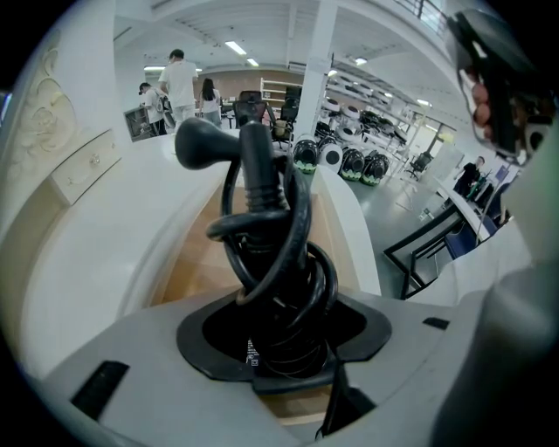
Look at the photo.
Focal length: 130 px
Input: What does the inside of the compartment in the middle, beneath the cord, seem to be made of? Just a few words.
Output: Light brown wood
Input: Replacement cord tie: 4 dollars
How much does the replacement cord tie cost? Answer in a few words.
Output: 4 dollars
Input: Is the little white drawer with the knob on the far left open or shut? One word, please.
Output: Shut
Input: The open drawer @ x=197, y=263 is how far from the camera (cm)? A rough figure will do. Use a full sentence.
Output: The distance between the lens and the open drawer @ x=197, y=263 is 20 centimeters.
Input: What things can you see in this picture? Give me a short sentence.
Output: I can see a black object wrapped in its cord, white furniture with drawers, several people, office chairs and ceiling lights.
